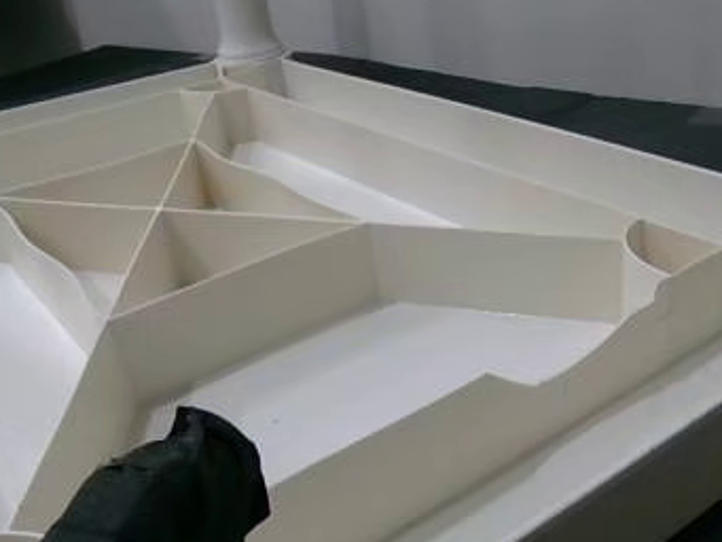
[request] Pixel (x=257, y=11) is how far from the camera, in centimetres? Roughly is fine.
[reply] 66 cm.
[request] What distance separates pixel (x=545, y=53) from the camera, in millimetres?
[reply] 643 mm.
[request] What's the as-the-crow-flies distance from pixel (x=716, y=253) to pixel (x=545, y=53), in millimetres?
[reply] 401 mm.
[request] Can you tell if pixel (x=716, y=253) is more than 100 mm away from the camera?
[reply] Yes.
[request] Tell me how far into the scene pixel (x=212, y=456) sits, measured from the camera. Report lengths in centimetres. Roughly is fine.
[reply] 9 cm.
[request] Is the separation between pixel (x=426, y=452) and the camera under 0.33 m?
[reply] Yes.
